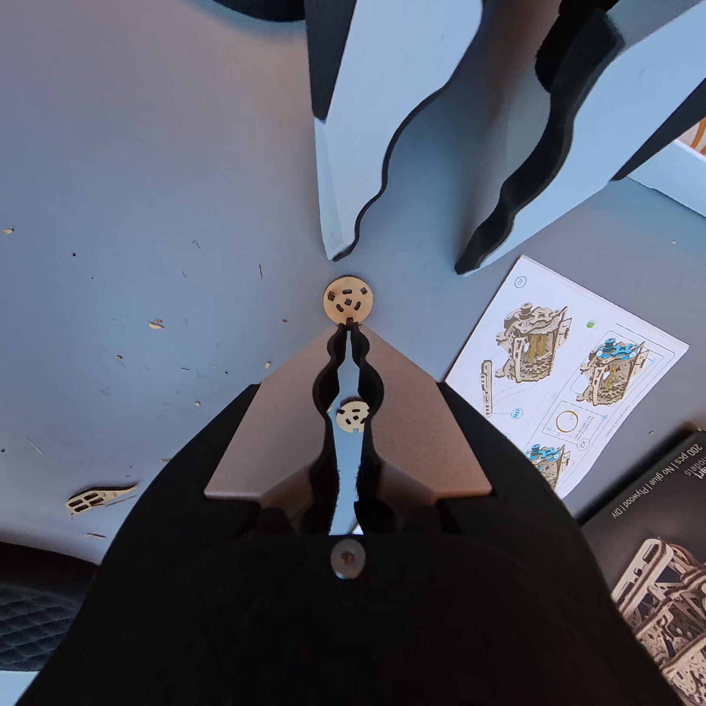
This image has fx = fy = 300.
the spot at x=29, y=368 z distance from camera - 0.154 m
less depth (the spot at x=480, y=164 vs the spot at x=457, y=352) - the spot at x=480, y=164
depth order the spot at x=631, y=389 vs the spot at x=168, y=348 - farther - the spot at x=631, y=389
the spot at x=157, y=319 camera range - 0.150 m
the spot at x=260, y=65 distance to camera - 0.114 m
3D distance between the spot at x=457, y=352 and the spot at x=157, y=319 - 0.165 m
